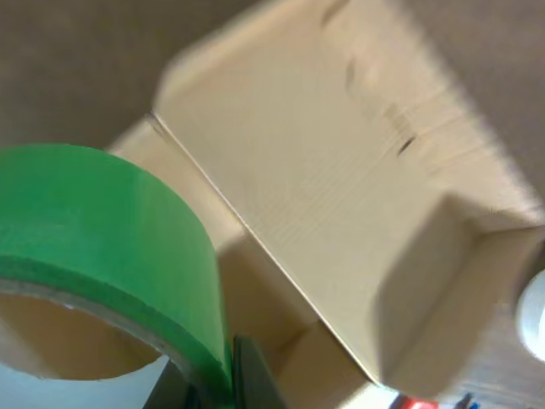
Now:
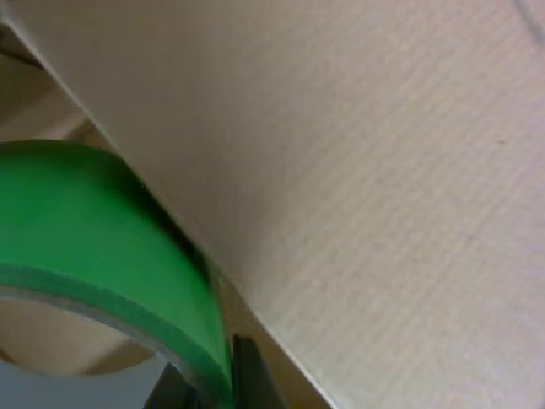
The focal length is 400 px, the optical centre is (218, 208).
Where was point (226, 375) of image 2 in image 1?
on the gripper
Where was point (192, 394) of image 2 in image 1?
on the gripper
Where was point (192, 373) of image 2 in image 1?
on the gripper
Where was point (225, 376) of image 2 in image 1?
on the gripper
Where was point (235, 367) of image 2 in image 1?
on the gripper
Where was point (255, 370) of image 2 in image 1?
on the gripper
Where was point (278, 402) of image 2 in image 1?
on the gripper
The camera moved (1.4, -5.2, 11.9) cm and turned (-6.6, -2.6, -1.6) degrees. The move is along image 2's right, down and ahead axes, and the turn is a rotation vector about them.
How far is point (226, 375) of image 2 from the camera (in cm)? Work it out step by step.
In image 1: it moves with the camera, so can't triangulate
Estimated depth ≈ 7.4 cm
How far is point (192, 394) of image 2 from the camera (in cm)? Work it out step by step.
In image 1: it moves with the camera, so can't triangulate
Estimated depth ≈ 6.6 cm
